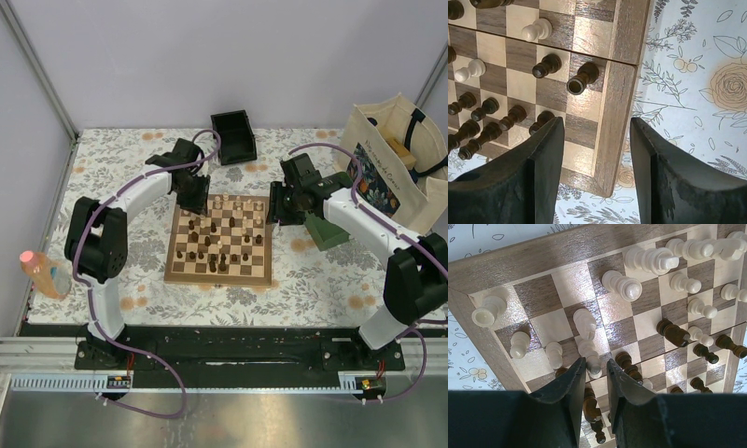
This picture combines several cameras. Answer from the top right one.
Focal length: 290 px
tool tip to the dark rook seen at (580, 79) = 6.7 cm
